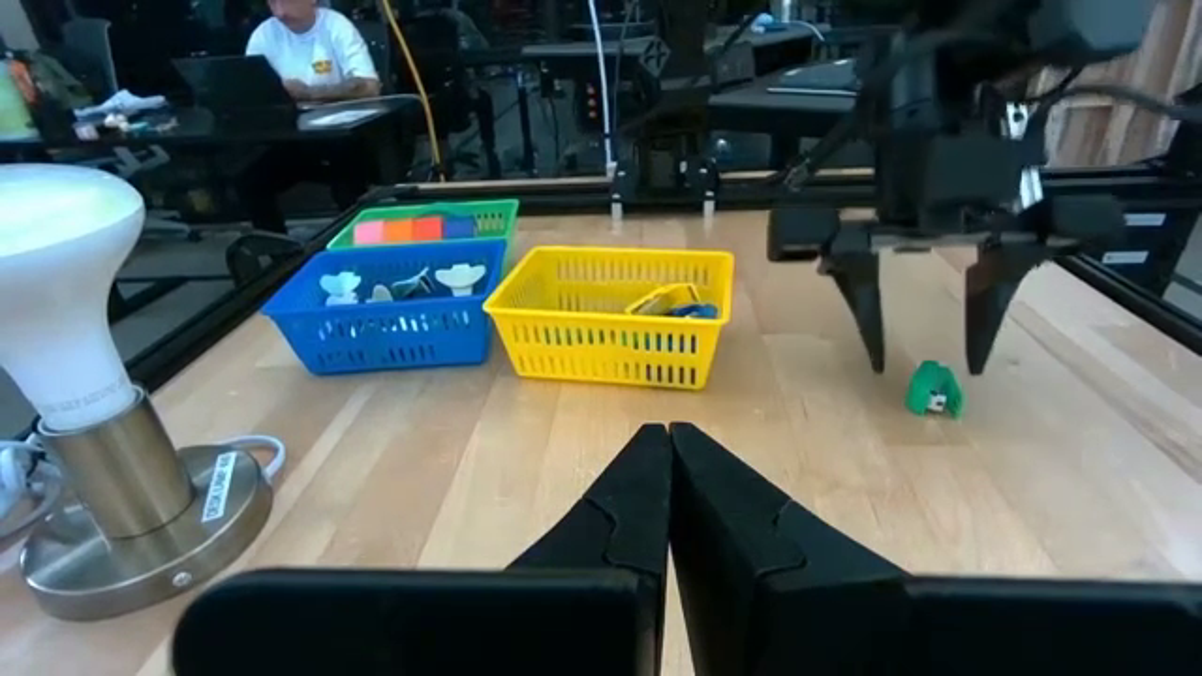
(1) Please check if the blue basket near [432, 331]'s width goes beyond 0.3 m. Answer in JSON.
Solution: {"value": false}
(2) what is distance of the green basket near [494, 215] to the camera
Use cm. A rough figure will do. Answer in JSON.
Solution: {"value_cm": 59}
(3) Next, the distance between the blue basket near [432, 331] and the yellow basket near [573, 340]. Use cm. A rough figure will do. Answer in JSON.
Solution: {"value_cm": 10}
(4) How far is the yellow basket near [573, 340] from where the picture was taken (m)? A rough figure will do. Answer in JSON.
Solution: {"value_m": 0.38}
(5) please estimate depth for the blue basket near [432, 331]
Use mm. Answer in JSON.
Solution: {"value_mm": 408}
